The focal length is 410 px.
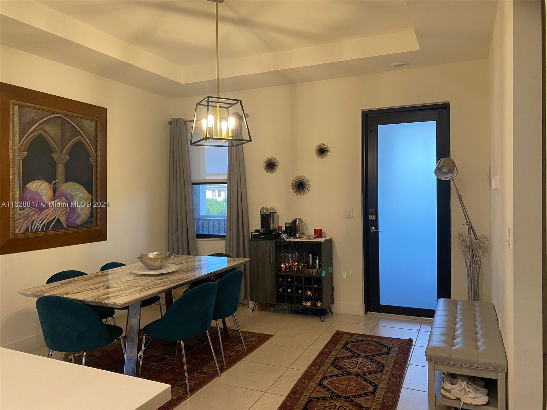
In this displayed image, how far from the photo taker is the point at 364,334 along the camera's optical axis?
4172 millimetres

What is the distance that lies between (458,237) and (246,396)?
9.15ft

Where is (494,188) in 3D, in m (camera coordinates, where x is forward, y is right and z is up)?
(3.12, 1.68, 0.13)

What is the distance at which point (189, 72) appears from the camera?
511 centimetres

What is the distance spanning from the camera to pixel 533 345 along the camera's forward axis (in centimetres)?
195

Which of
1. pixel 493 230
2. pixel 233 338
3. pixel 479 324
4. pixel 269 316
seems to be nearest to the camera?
pixel 479 324

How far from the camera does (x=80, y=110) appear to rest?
4.41 meters

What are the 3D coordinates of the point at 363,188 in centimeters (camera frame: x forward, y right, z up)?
(486, 107, 20)

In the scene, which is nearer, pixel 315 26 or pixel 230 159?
pixel 315 26

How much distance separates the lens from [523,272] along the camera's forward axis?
1953mm

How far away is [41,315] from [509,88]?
311 cm

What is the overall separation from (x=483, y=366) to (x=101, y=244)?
398 centimetres

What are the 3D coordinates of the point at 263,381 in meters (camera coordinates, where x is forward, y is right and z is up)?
(3.16, -0.08, -1.36)

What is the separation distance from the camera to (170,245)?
565 centimetres

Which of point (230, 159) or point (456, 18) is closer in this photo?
point (456, 18)

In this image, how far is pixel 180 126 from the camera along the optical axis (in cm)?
563

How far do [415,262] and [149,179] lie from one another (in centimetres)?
349

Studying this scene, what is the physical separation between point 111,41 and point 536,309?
4.22 meters

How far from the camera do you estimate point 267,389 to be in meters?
3.02

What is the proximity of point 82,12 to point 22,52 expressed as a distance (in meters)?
0.77

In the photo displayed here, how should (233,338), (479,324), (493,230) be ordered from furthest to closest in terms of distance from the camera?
(233,338) > (493,230) > (479,324)

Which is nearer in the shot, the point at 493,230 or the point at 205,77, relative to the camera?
the point at 493,230

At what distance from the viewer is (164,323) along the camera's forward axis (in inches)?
116
